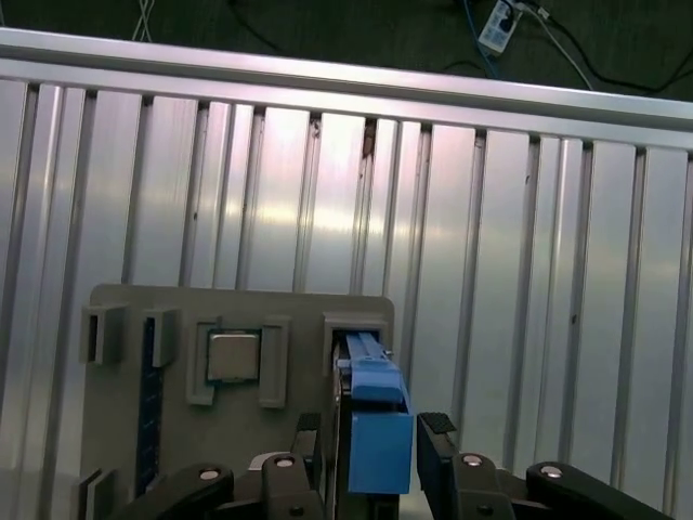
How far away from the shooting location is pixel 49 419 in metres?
0.29

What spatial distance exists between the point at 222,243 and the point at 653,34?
144.9 centimetres

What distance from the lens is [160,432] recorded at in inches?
11.32

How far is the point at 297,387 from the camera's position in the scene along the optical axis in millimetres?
290

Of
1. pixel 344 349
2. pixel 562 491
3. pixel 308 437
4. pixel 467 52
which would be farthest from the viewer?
pixel 467 52

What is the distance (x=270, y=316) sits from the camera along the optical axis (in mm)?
287

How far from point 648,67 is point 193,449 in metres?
1.48

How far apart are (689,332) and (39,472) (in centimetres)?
47.1

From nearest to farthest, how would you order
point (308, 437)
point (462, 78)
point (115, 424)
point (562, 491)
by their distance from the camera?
point (562, 491), point (308, 437), point (115, 424), point (462, 78)

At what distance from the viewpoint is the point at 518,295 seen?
308mm

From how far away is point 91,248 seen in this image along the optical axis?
299 millimetres

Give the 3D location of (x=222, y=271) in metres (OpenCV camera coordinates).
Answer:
(-0.085, 0.005, 0.301)

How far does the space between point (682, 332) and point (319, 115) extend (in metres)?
0.31

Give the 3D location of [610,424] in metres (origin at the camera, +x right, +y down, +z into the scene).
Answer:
(0.192, 0.115, 0.306)

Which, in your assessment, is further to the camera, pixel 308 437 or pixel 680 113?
pixel 680 113

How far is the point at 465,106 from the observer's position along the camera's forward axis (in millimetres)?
313

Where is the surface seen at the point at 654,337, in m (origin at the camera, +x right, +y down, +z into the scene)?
(0.226, 0.053, 0.309)

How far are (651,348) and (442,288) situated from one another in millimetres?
160

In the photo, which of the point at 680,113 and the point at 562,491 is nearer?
the point at 562,491

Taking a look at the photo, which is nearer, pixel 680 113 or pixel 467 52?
pixel 680 113

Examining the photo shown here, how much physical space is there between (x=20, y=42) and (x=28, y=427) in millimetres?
269

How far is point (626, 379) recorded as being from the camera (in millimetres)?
309

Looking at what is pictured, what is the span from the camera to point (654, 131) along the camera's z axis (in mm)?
312
